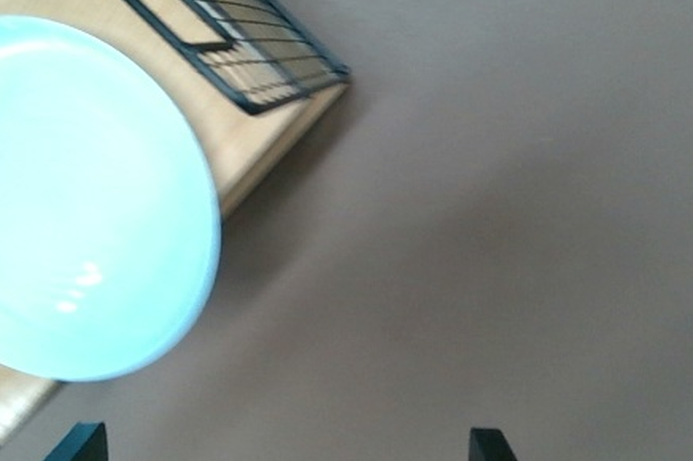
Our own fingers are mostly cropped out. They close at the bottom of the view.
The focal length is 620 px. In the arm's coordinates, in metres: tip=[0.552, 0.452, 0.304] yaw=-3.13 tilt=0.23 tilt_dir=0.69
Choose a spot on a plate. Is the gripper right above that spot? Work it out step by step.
Plate: at (42, 194)
Where the gripper would land: (390, 190)
Gap right in the picture ≈ -0.169 m
Gap up in the picture ≈ 0.030 m
Picture right, in the arm's axes = (cos(yaw), sin(yaw)) = (cos(-3.13), sin(-3.13)) = (-1.000, -0.012)
Picture up, in the arm's axes = (-sin(yaw), cos(yaw)) = (0.012, -1.000)
Move = gap right × picture right + gap up × picture up = -0.169 × (-1.000, -0.012) + 0.030 × (0.012, -1.000) = (0.169, -0.028) m
New position = tip + move = (0.552, 0.452) + (0.169, -0.028) = (0.721, 0.424) m
Length of the move = √(0.169² + (-0.028)²) = 0.171 m
Lined up (within 0.02 m)? 0.171 ≥ 0.02, so no
